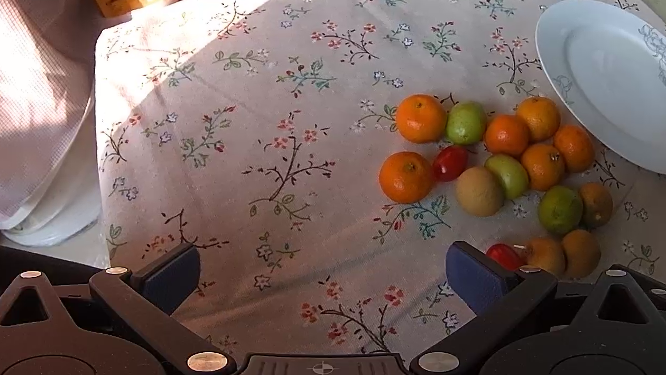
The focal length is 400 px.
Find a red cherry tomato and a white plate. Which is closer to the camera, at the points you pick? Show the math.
Red cherry tomato: at (451, 162), depth ≈ 23.1 cm
White plate: at (627, 83), depth ≈ 27.5 cm
Compare the depths: 23.1 < 27.5
Closer: red cherry tomato
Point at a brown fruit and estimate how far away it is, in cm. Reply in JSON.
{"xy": [580, 245], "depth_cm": 18.7}
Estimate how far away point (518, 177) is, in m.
0.219
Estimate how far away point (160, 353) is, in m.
0.062
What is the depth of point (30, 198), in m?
0.442
